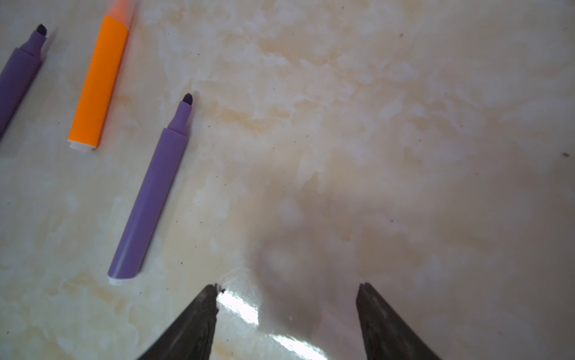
[request] Of left or right, which half of the picture contains the purple pen at 160,174?
[a] left [b] right
[reply] a
[request] To retreat from the orange pen at 106,56, should a gripper at the image's centre head left or right in the picture?
[a] right [b] left
[reply] a
[request] Which has less clearance from the photo's top edge, the purple pen at 160,174 or the orange pen at 106,56?
[a] the purple pen [b] the orange pen
[reply] b
[request] If you cut the photo in half but wanted to keep the purple pen at 160,174, which half would you keep, left or right?
[a] right [b] left
[reply] b
